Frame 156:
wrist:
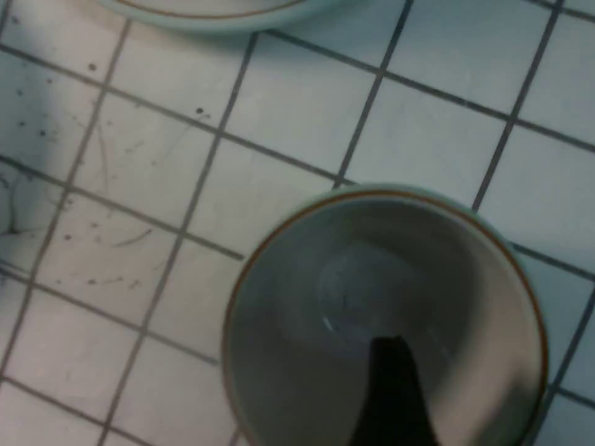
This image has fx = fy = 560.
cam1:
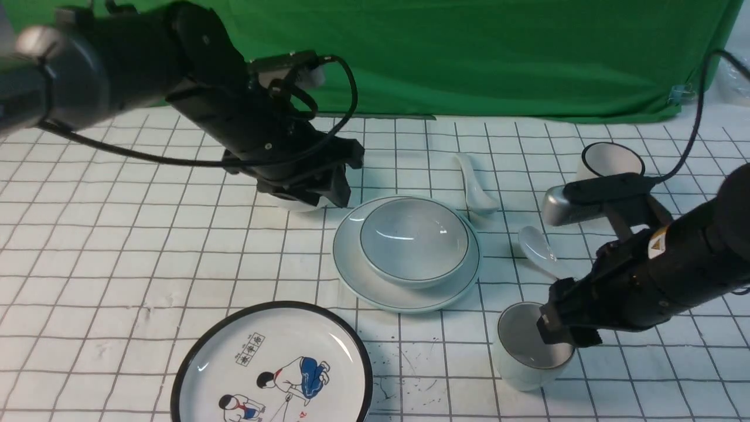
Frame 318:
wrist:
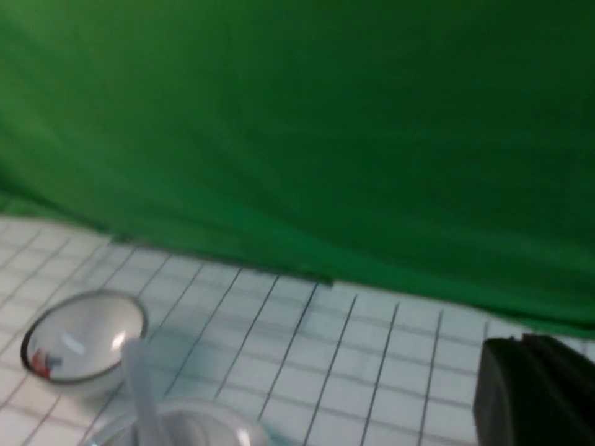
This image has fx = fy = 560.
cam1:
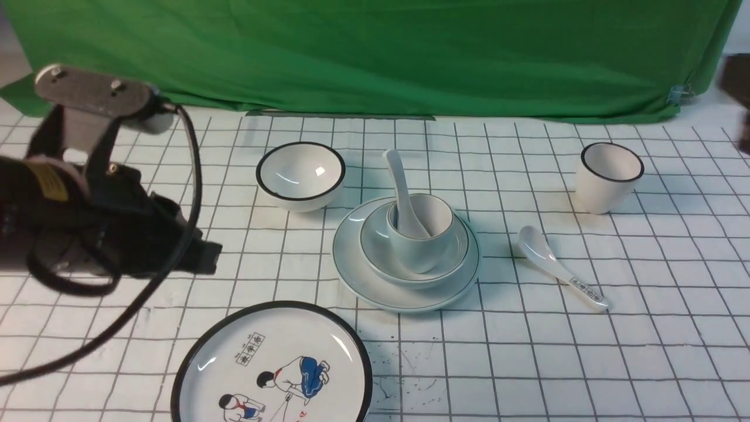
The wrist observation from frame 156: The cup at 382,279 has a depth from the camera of 20 cm.
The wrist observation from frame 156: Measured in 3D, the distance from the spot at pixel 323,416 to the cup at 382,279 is 6 cm.
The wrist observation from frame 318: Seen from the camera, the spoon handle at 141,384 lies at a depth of 41 cm.
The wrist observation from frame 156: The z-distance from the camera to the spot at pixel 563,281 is 19 cm.
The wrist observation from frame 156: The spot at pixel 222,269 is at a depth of 21 cm.
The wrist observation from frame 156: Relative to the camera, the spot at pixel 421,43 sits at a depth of 20 cm.
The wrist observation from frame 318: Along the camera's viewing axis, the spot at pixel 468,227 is 58 cm out.
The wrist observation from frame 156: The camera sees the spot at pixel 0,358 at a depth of 22 cm.
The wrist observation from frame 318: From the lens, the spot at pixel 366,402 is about 52 cm away.
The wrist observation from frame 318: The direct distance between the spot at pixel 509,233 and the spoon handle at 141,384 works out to 38 cm.
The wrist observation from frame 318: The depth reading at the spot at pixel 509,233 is 57 cm.
